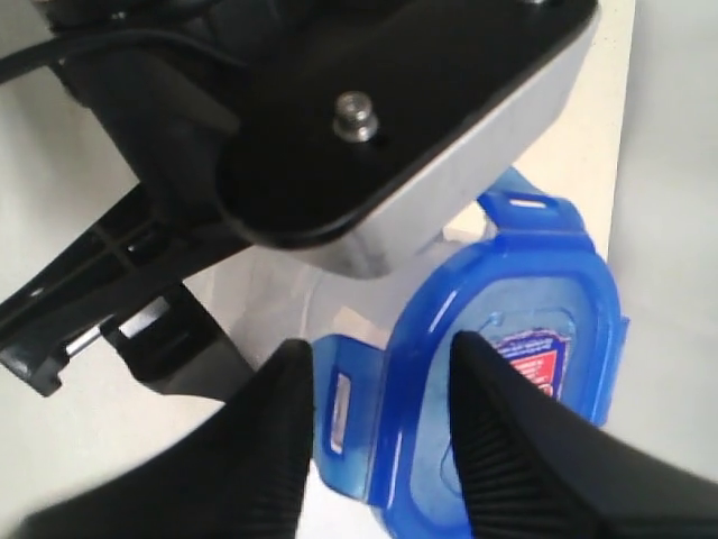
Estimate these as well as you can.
1. Depth check: which is nearer the camera, the small red-and-white sticker near (537, 357) or pixel (16, 48)?
the small red-and-white sticker near (537, 357)
2. Is pixel (562, 149) more in the foreground than pixel (452, 408)?
nope
3. Give me the depth of pixel (542, 478). (Unit: millimetres) A rough figure will do.
64 mm
4. Depth ordering question: pixel (500, 459) in front of pixel (588, 292) relative to the camera?
yep
